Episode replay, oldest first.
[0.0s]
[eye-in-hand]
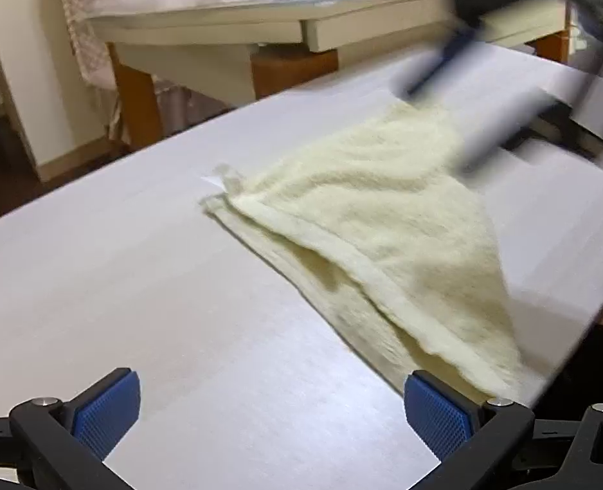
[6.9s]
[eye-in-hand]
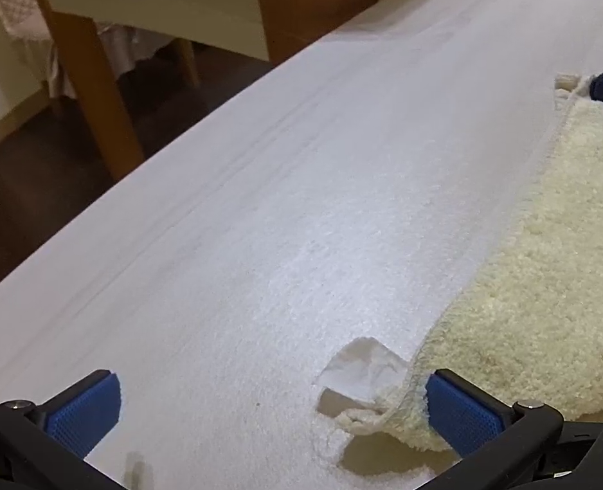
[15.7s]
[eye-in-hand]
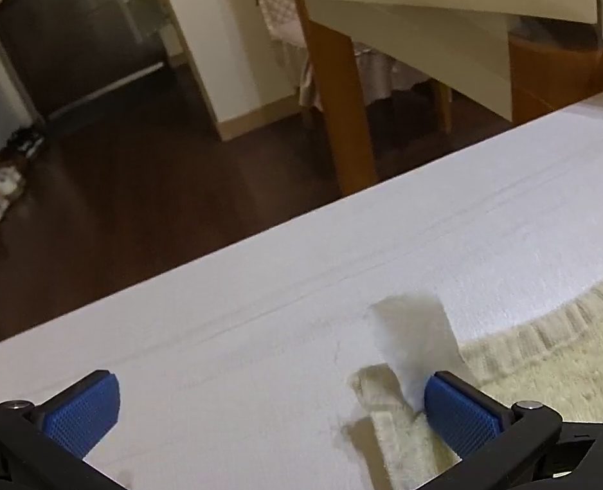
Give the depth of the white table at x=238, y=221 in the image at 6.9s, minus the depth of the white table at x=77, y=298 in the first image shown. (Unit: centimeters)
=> -4.4 cm
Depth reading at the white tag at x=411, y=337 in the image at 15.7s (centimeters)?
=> ~17.9 cm
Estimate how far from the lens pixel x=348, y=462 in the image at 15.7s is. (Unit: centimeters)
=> ~14.6 cm
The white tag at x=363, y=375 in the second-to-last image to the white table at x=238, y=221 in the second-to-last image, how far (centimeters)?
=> ~9.8 cm
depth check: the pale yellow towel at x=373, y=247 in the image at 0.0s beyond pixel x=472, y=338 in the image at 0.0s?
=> yes
